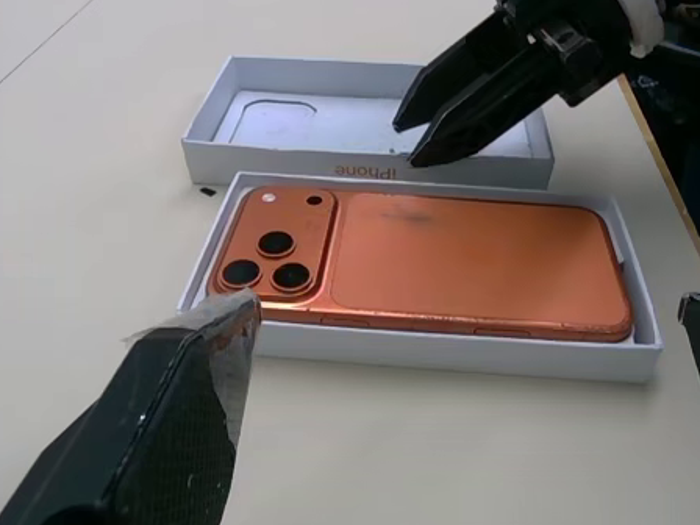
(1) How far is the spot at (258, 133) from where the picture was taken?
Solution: The distance between the lens and the spot at (258, 133) is 13.9 inches.
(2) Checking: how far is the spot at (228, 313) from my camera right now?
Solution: Relative to the camera, the spot at (228, 313) sits at a depth of 3.5 inches.
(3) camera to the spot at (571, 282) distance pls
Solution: The distance from the camera to the spot at (571, 282) is 9.3 inches.
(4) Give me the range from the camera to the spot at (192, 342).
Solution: The distance between the lens and the spot at (192, 342) is 3.0 inches.
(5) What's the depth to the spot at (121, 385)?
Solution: The z-distance from the camera to the spot at (121, 385) is 2.8 inches.
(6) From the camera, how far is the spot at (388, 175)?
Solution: The camera sees the spot at (388, 175) at a depth of 11.9 inches.
